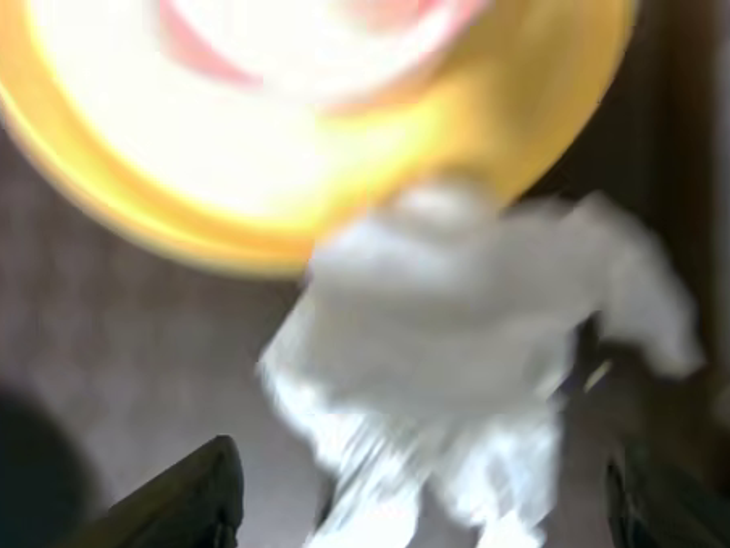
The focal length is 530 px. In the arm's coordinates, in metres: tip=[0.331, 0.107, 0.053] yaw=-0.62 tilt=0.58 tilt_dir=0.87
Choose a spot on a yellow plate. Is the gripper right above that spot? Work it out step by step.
Yellow plate: at (503, 110)
Where the gripper would land: (404, 445)
Offset right in the picture ≈ 0.027 m
Offset up in the picture ≈ 0.096 m
Picture right, in the arm's axes = (cos(yaw), sin(yaw)) = (cos(-0.62), sin(-0.62)) = (0.814, -0.581)
Picture up, in the arm's axes = (-sin(yaw), cos(yaw)) = (0.581, 0.814)
Move = offset right × picture right + offset up × picture up = 0.027 × (0.814, -0.581) + 0.096 × (0.581, 0.814) = (0.078, 0.062) m
Goal = tip + move = (0.331, 0.107) + (0.078, 0.062) = (0.409, 0.169) m
Distance to move = √(0.078² + 0.062²) = 0.100 m
Lined up (within 0.02 m)? 0.100 ≥ 0.02, so no
